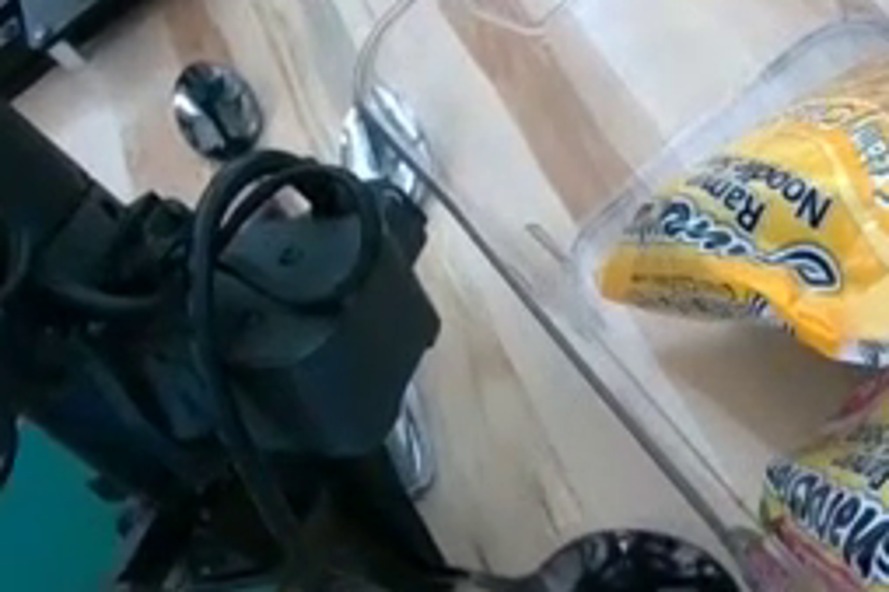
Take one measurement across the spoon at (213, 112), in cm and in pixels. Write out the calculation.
Actual size: about 3.9 cm
Edge pixels: (186, 140), (245, 81)
Size in pixels = sqrt((245 - 186)^2 + (140 - 81)^2) = 83 px
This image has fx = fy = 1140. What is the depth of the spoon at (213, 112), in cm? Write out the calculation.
Depth = focal length * actual size / size in pixels = 1140 * 3.9 / 83 = 53.6 cm
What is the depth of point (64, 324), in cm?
25.6
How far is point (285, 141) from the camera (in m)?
0.51
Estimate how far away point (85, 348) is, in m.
0.26
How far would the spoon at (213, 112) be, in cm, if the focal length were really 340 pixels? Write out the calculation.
Depth = focal length * actual size / size in pixels = 340 * 3.9 / 83 = 16.0 cm
